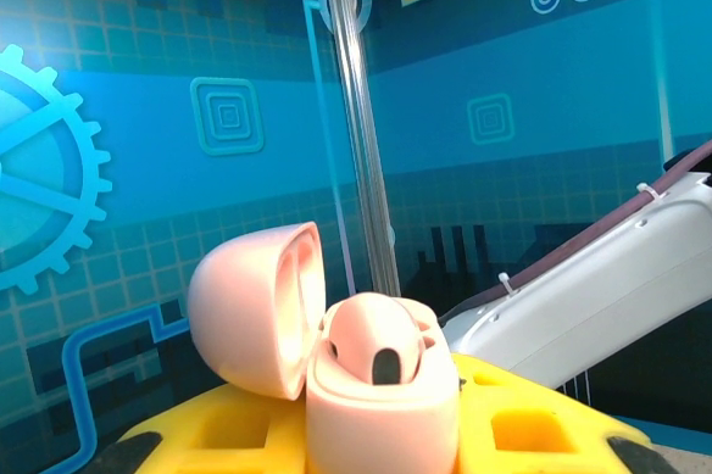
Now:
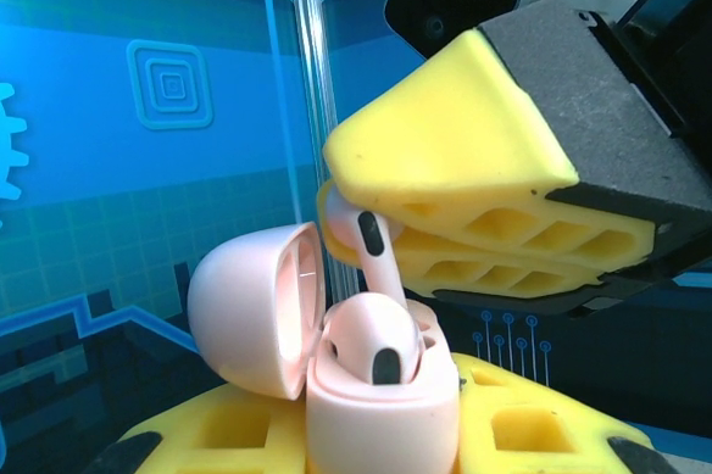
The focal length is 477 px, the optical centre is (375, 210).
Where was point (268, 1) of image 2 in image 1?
[311, 35]
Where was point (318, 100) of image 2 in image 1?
[358, 123]
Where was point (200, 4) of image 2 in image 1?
[251, 41]
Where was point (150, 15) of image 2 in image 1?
[209, 54]
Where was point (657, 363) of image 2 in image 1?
[697, 367]
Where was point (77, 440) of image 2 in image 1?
hidden
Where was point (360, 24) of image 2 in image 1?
[395, 51]
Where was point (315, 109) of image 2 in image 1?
[355, 131]
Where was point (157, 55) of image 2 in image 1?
[216, 89]
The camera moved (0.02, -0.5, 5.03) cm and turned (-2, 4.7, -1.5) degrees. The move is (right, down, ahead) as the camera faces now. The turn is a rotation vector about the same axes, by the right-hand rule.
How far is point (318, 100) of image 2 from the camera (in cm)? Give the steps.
Match in image 1: (358, 123)
Lens distortion: small
Without the rotation = (358, 123) rotated by (2, -4.7, 1.5) degrees = (321, 104)
Shift in y = 104 - 100 = 4 px, too small to triangulate
Depth by eye ≈ 84.3 cm
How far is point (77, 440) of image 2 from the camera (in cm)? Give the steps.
Match in image 1: hidden, so can't triangulate
Depth by eye ≈ 53.3 cm
